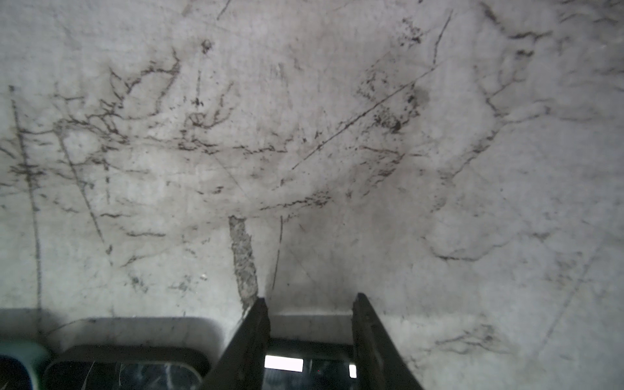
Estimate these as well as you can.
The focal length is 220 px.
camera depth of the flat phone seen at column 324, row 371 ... 9.4 cm
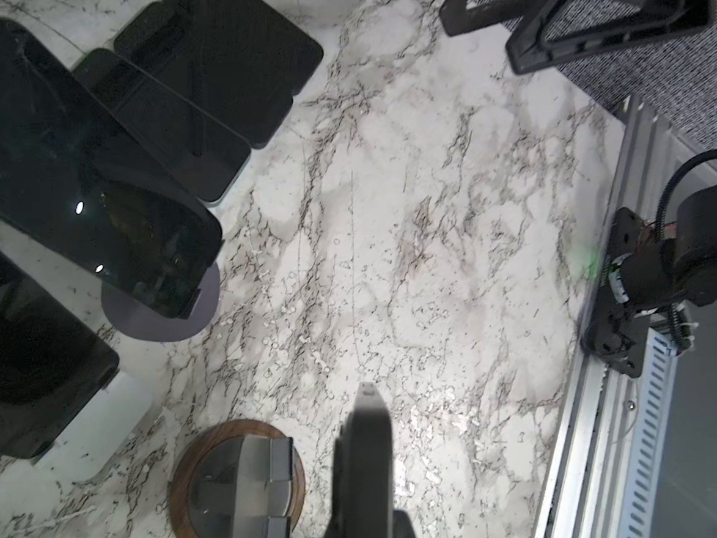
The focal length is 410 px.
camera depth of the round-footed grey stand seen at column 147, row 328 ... 30.6 cm
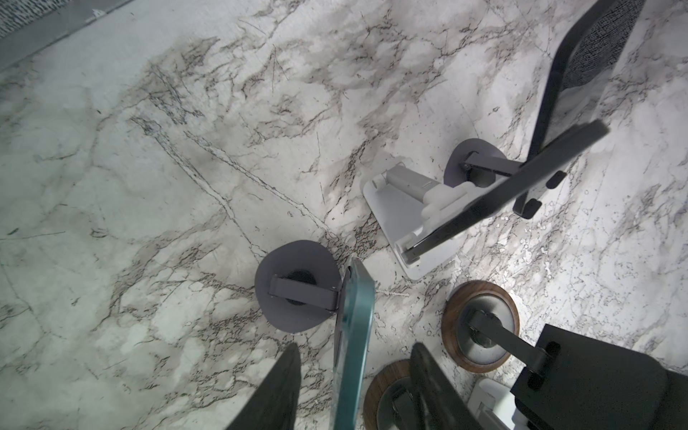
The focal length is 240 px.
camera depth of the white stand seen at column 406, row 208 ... 25.4 cm
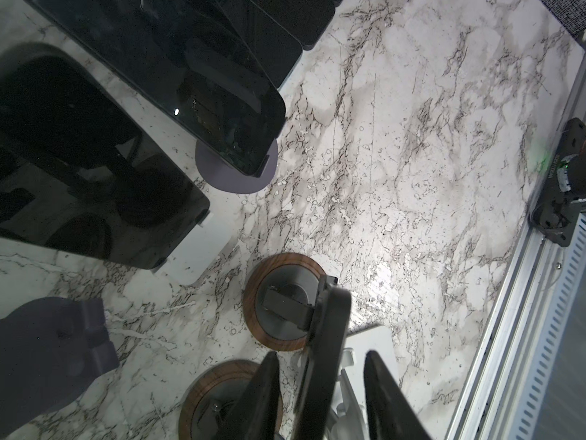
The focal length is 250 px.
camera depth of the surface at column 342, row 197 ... 28.6 cm
